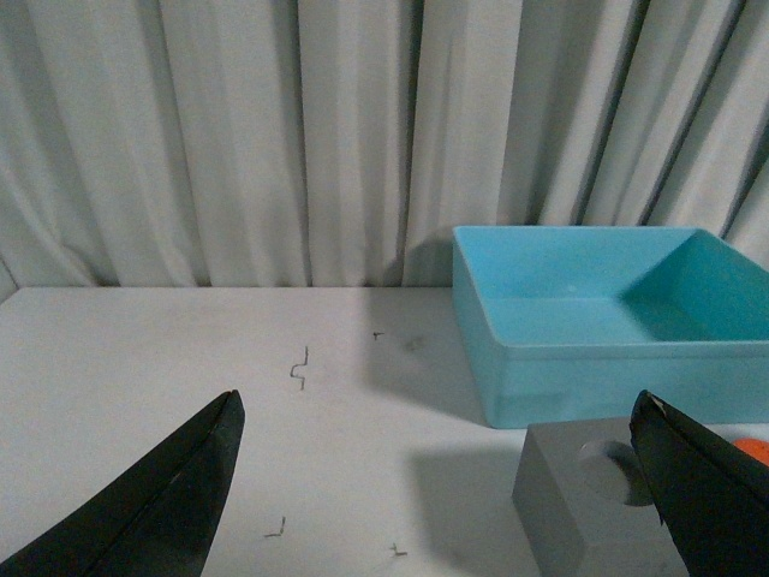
left/right distance from the fingertips to the round-hole cube at column 576, row 492
A) right: 0.11 m
B) left: 0.11 m
Answer: A)
How much further along its pointing direction must the tool tip go to reach the level of the round-hole cube at column 576, row 492?
A) 0.24 m
B) 0.11 m
Answer: B)
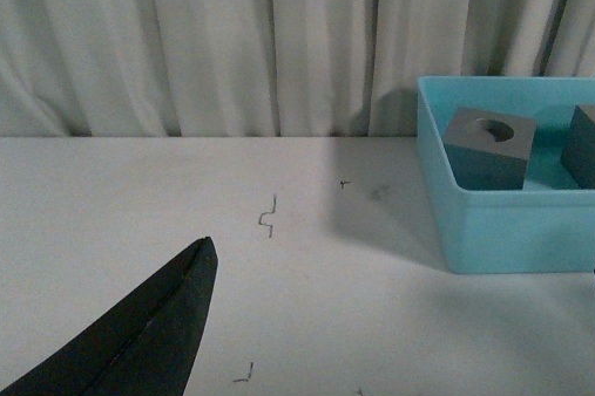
left/right distance from the fingertips to the box at column 542, row 226
A) right: 0.15 m
B) left: 0.15 m
Answer: A)
How much further along its pointing direction must the tool tip go to reach the level of the box at column 542, row 226?
A) 0.05 m
B) 0.11 m
C) 0.23 m
Answer: C)
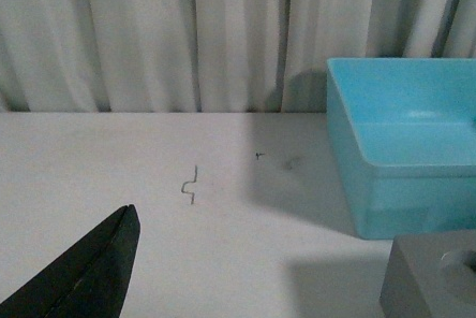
left/right distance from the fingertips to the round-recess cube at column 436, row 301
A) left: 0.10 m
B) right: 0.10 m
Answer: B)
How much further along its pointing direction must the tool tip go to reach the level of the round-recess cube at column 436, row 301?
A) 0.10 m
B) 0.05 m
Answer: A)
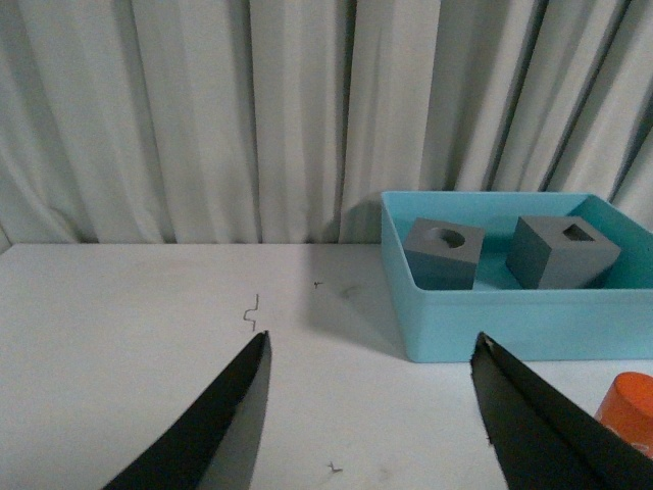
left/right distance from the fingertips to the cylinder at column 629, row 408
A) right: 0.21 m
B) left: 0.21 m
Answer: A)
How much further along its pointing direction must the tool tip go to reach the level of the cylinder at column 629, row 408?
A) 0.19 m
B) 0.12 m
Answer: B)
